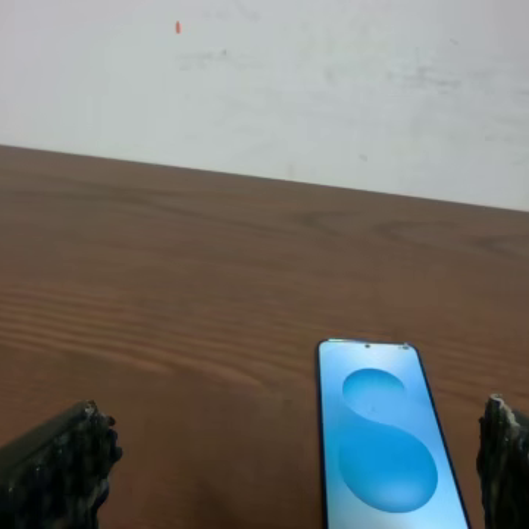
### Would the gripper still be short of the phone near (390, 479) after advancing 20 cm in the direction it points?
No.

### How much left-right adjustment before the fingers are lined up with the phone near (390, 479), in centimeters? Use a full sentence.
The lateral offset of the phone near (390, 479) from the gripper fingertips is 5.0 cm right.

